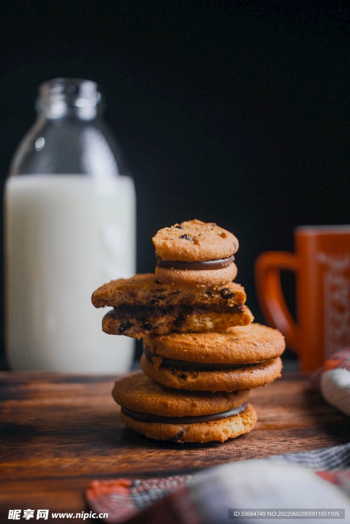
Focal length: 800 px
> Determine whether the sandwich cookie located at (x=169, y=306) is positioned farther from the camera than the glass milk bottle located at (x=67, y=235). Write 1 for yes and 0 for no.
0
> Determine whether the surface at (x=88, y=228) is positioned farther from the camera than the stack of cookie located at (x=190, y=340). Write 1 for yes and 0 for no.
1
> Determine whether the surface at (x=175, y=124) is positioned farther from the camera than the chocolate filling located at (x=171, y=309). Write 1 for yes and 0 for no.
1
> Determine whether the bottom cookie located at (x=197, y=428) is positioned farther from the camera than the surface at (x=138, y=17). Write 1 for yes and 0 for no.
0
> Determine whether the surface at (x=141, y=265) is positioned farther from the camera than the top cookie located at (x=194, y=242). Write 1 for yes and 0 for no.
1
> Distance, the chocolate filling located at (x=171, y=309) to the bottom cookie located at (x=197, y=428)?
0.051m
